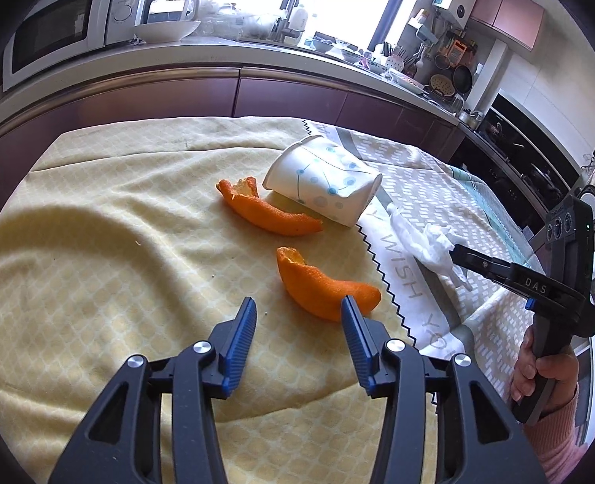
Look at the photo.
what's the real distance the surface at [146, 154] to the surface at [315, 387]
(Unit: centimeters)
24.1 cm.

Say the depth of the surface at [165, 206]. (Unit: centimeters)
15.2 cm.

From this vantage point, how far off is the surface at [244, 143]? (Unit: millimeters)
235 mm.

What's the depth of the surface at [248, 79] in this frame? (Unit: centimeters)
42.6 cm.

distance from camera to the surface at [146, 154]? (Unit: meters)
0.184 m.

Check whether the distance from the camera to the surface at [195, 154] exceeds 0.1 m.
Yes.

